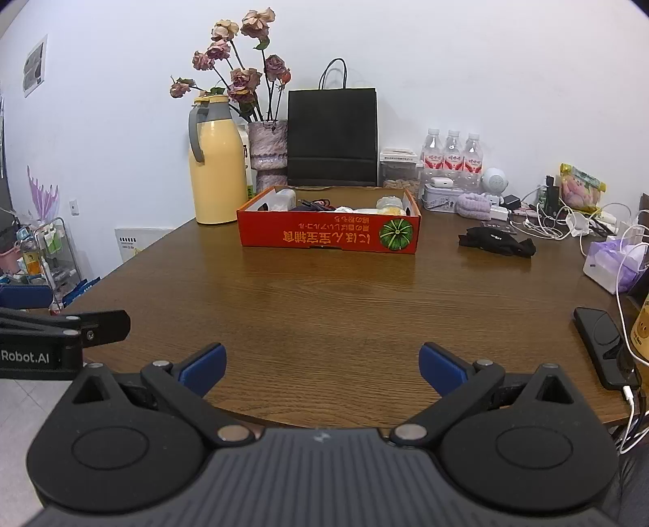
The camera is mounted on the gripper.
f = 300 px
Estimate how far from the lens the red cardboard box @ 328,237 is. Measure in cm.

The red cardboard box @ 328,237 sits about 52.3 cm away.

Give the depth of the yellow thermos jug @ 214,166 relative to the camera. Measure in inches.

The camera is 24.6 in from the yellow thermos jug @ 214,166.

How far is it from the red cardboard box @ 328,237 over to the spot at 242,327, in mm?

Straight line: 241 mm.

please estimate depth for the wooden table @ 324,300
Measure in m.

The camera is 0.395 m from the wooden table @ 324,300.

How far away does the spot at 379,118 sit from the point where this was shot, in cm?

It's about 80.3 cm away.

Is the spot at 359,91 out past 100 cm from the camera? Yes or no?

No

